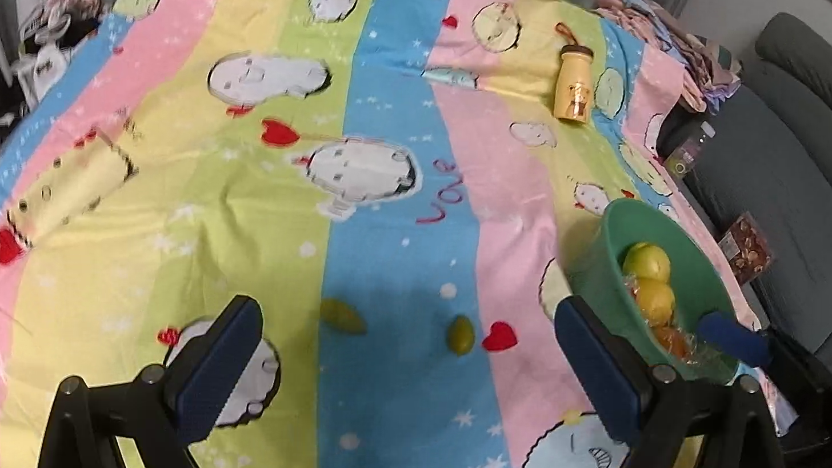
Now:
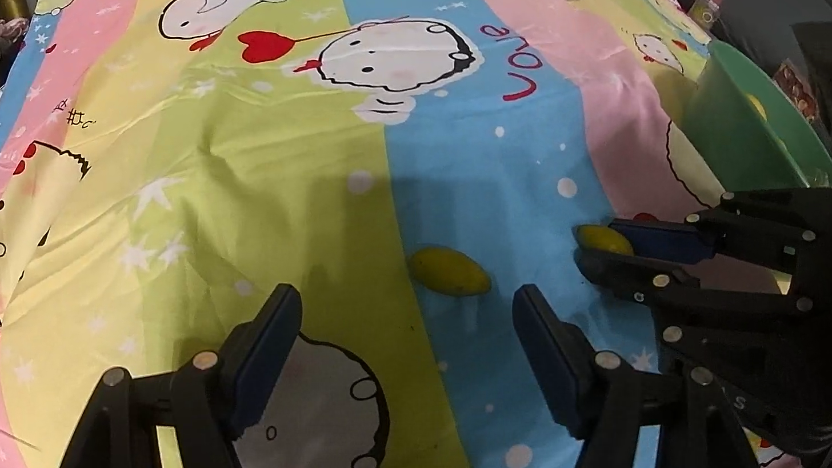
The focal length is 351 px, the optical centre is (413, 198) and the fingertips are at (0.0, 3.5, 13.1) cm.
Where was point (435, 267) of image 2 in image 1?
[336, 312]
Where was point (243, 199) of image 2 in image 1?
[236, 235]
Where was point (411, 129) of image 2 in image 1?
[347, 227]
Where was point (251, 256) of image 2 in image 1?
[231, 268]
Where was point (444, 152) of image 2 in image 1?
[364, 247]
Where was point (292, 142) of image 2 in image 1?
[275, 212]
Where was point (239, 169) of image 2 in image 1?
[240, 217]
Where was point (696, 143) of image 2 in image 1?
[571, 279]
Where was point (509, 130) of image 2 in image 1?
[412, 242]
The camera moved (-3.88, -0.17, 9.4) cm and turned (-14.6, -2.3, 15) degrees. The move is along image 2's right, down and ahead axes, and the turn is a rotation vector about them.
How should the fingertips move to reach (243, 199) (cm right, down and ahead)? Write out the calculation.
Same point in image 1: (236, 235)
Lens distortion: too large to triangulate
Estimated depth: about 13.8 cm
Right of the camera: about -7.3 cm
Down from the camera: about 0.0 cm
Offset = (right, down, depth) - fingertips = (-7.3, 0.0, 13.8) - (0.0, 3.5, 13.1) = (-7.3, -3.5, 0.7) cm
Between the fingers? no
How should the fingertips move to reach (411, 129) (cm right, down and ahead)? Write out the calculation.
Same point in image 1: (347, 227)
Lens distortion: small
With the camera's turn undone = (347, 227) rotated by (14.6, 2.3, -15) degrees = (359, 152)
Disparity in x = 359 - 411 = -52 px
Pixels from centre = 359 - 413 = -54 px
Depth = (focal length * move right - pixels from centre * move ahead) / disparity = (351 * (-3.88) - (-54) * 9.4) / (-52) = (-1361.88 - (-507.6)) / (-52) = -854.28 / (-52) = 16.4 cm
Right of the camera = (x - centre x) * depth / focal length = (411 - 413) * 16.4 / 351 = -0.1 cm
Down from the camera = (y - centre y) * depth / focal length = (129 - 198) * 16.4 / 351 = -3.2 cm
Offset = (right, down, depth) - fingertips = (-0.1, -3.2, 16.4) - (0.0, 3.5, 13.1) = (-0.1, -6.7, 3.3) cm
Between the fingers? no
